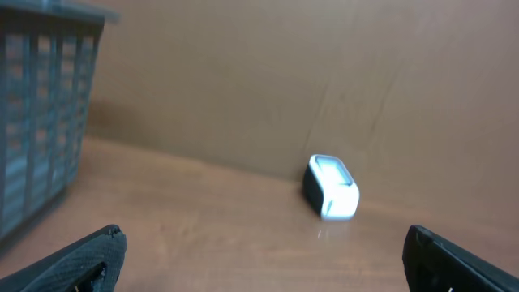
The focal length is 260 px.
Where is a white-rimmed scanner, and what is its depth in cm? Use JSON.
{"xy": [330, 190], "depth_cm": 52.8}
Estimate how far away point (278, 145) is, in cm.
64.6
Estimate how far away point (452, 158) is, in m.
0.669
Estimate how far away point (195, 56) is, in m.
0.573
